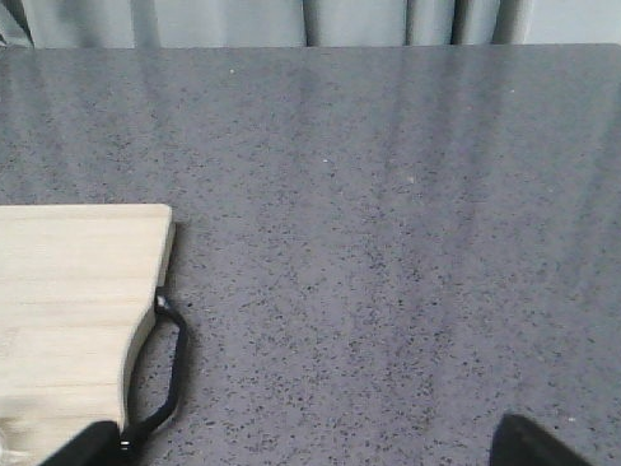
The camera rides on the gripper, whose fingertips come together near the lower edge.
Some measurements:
Q: In gripper-forward terms, how far away is the black handle from the tips?
[a] 15 centimetres
[b] 28 centimetres
[c] 51 centimetres
[d] 8 centimetres
A: [a]
Q: Figure out whether the black handle lies left or right of the hand.
[a] right
[b] left
A: [b]
